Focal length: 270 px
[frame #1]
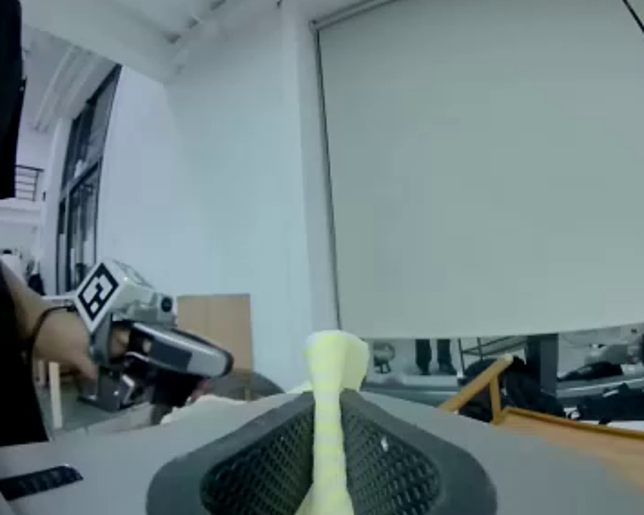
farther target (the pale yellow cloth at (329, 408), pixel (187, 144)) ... Pixel (187, 144).
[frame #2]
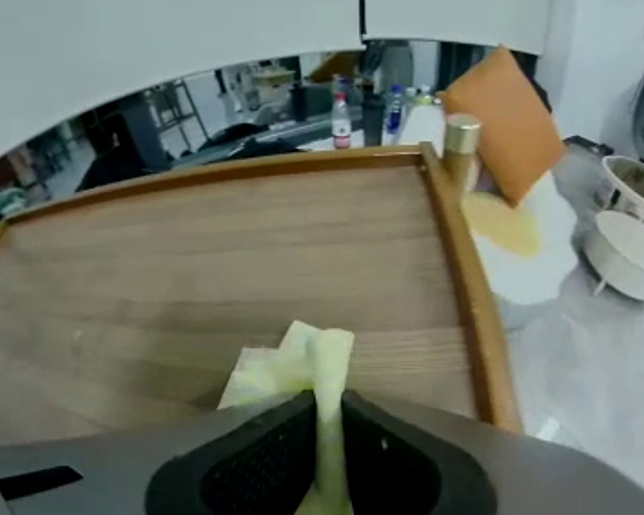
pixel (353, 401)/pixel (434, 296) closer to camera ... Pixel (353, 401).
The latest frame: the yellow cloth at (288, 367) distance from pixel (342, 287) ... 0.050 m.
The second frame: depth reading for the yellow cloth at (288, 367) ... 0.130 m.
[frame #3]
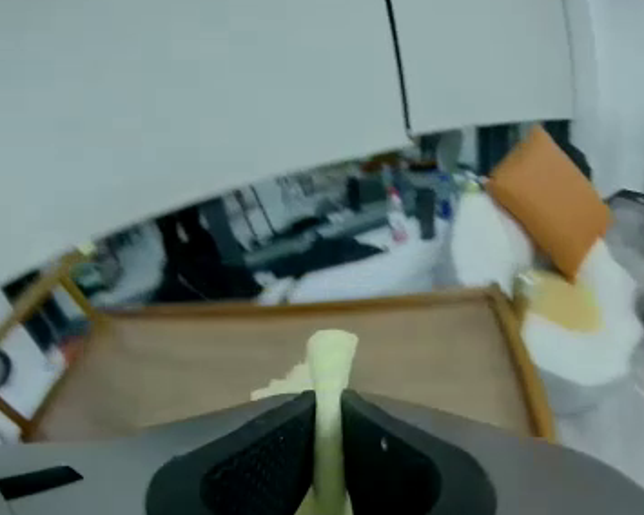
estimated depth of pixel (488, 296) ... 0.242 m.
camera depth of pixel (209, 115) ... 0.779 m.
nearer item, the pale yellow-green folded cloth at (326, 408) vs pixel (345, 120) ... The pale yellow-green folded cloth at (326, 408).
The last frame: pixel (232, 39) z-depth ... 0.716 m.
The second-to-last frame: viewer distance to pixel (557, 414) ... 0.582 m.
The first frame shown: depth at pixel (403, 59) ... 1.141 m.
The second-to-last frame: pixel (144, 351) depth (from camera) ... 0.142 m.
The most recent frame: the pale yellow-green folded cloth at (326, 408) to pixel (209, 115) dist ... 0.922 m.
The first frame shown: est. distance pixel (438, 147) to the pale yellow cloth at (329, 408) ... 1.203 m.
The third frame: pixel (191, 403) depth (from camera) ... 0.257 m.
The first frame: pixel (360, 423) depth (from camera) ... 0.089 m.
